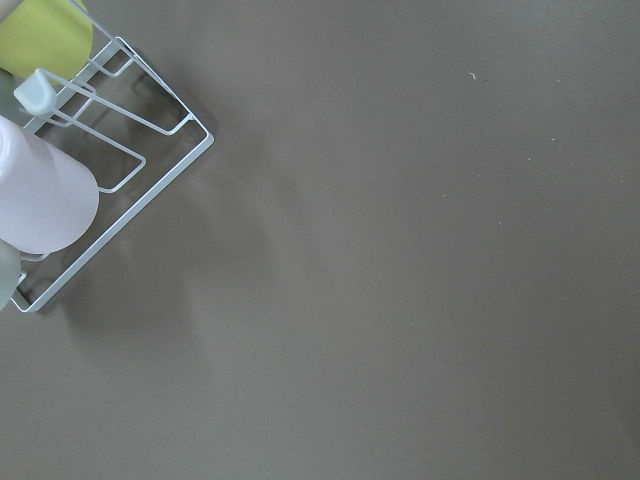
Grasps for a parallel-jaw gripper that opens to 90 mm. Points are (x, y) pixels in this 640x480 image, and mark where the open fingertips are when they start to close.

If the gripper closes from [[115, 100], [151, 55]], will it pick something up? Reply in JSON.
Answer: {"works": false, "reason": "finger_hits_object"}

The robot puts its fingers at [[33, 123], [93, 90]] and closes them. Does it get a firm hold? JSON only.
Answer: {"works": true}

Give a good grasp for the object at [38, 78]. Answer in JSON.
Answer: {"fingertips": [[41, 127], [79, 76]]}

